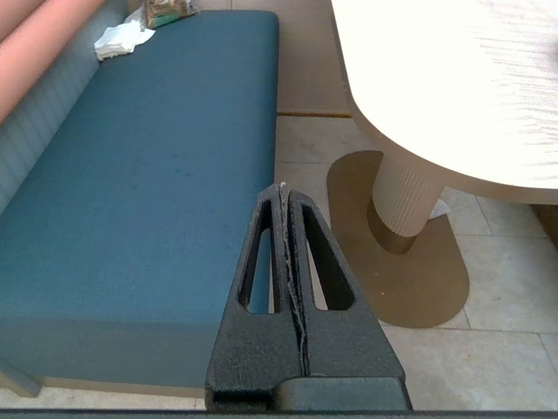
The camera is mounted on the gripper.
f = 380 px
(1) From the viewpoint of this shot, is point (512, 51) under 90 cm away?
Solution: yes
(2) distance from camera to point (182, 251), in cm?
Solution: 62.4
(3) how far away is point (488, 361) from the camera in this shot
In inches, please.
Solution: 41.8
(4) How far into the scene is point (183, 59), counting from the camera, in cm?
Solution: 107.8
